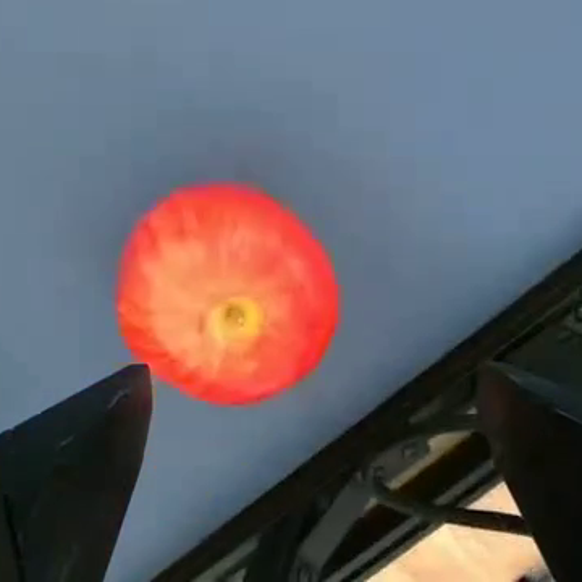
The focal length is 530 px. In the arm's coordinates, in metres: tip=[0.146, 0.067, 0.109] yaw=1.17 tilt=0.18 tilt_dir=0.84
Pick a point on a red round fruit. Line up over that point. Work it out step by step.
Red round fruit: pixel (227, 291)
Spot straight below the gripper: (269, 293)
Error right in the picture ≈ -0.012 m
Error up in the picture ≈ 0.000 m
Picture right, in the arm's axes = (cos(yaw), sin(yaw)) = (cos(1.17), sin(1.17)) = (0.390, 0.921)
Picture up, in the arm's axes = (-sin(yaw), cos(yaw)) = (-0.921, 0.390)
Move = error right × picture right + error up × picture up = -0.012 × (0.390, 0.921) + 0.000 × (-0.921, 0.390) = (-0.005, -0.011) m
New position = tip + move = (0.146, 0.067) + (-0.005, -0.011) = (0.141, 0.056) m
Distance to move = √((-0.005)² + (-0.011)²) = 0.012 m
Lined up before the move (within 0.02 m)? 0.012 < 0.02, so yes
